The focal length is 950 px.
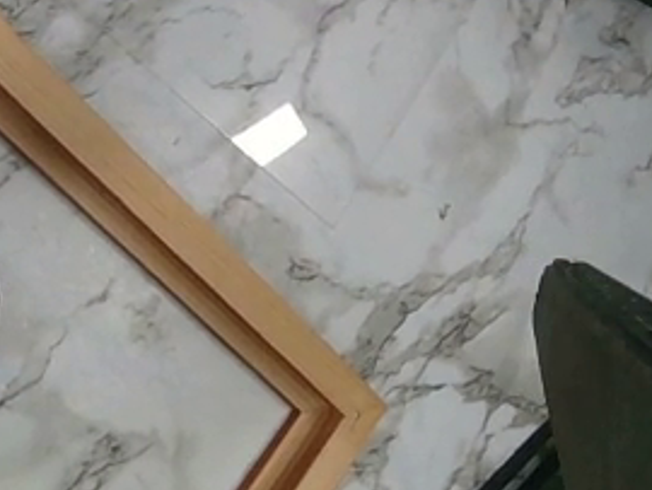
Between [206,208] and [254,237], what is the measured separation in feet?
0.07

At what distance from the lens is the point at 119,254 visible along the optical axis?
304mm

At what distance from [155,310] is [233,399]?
0.04 meters

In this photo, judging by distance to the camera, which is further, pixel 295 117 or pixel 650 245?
pixel 650 245

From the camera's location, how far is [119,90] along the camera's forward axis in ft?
0.98

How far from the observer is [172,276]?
1.020 ft

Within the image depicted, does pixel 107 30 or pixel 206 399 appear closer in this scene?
pixel 107 30

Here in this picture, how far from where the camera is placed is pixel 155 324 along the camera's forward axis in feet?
1.02

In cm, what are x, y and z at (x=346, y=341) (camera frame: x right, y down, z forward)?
(0.7, 3.5, 35.5)

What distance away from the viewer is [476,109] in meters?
0.39

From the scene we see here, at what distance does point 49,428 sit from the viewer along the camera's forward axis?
0.966ft

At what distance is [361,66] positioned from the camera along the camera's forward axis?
1.156 ft

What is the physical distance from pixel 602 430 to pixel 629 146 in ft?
1.12

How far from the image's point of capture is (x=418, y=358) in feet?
1.23

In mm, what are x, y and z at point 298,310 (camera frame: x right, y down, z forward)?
(-10, 23, 343)

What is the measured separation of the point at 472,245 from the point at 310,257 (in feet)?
0.26
